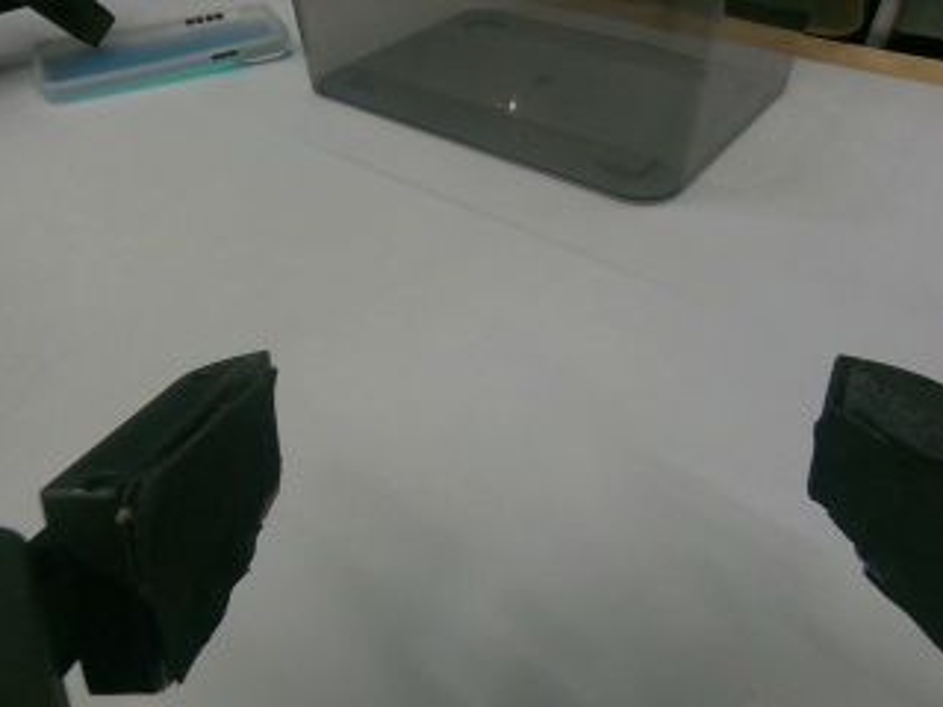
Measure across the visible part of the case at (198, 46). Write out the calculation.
Real size ≈ 14.5 cm
Endpoints: (40, 74), (284, 31)
Size in the image = √((284 − 40)² + (74 − 31)²) = 248 px
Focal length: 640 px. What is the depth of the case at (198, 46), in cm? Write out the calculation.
Depth = focal length × real size / size in the image = 640 × 14.5 / 248 = 37.4 cm
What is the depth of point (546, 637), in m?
0.148
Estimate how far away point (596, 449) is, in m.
0.184
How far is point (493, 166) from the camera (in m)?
0.295
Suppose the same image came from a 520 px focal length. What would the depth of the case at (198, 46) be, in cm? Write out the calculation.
Depth = focal length × real size / size in the image = 520 × 14.5 / 248 = 30.4 cm
